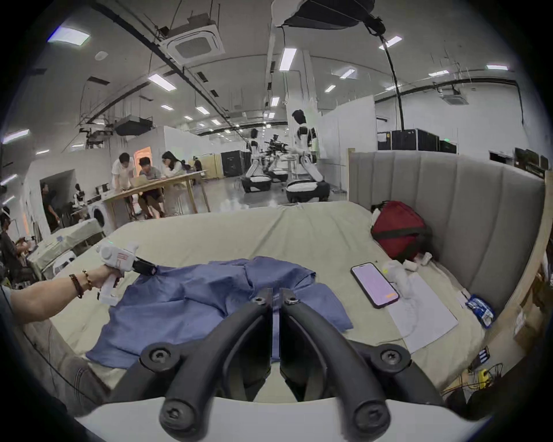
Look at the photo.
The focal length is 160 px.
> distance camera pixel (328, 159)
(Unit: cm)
349.8 centimeters
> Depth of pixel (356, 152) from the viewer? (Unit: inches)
36.0 inches
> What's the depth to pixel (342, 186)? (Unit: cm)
319.7 centimeters
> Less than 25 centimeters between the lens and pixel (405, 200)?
nope
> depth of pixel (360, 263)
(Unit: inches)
18.2 inches
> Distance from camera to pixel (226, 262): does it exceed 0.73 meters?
nope
